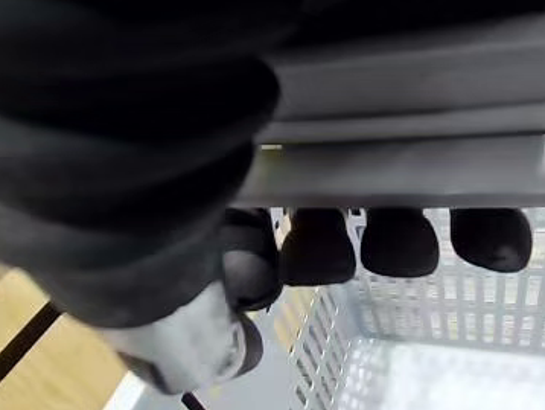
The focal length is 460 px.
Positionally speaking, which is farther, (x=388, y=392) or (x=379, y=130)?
(x=388, y=392)

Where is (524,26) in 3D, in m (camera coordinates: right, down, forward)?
(0.038, -0.026, 0.069)

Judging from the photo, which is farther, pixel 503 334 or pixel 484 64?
pixel 503 334

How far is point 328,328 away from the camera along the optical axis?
1.110ft

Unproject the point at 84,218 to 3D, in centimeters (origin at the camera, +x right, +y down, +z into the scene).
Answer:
(-2.2, 0.2, 5.6)

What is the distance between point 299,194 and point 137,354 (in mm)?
42

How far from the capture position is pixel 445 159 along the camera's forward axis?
8.2 centimetres

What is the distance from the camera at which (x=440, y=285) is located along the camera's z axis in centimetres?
33.1

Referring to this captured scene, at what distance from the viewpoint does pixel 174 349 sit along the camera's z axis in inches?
3.19

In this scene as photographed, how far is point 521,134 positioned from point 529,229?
4.5 cm

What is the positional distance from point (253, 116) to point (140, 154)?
0.050ft

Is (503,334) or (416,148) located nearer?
(416,148)

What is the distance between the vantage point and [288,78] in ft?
0.269

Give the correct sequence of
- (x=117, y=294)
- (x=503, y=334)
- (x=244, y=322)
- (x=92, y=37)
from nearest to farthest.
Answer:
(x=92, y=37) → (x=117, y=294) → (x=244, y=322) → (x=503, y=334)

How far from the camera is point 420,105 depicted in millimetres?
80

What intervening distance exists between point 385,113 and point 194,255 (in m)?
0.042

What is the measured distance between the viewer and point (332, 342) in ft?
1.116

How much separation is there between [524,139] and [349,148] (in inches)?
1.20

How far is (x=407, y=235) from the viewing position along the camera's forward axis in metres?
0.117

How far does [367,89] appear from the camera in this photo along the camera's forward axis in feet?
0.261

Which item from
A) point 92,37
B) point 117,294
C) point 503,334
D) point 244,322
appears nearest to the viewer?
point 92,37

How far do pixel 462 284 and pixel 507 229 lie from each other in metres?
0.237

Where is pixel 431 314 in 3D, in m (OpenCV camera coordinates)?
(0.124, 0.085, 0.345)
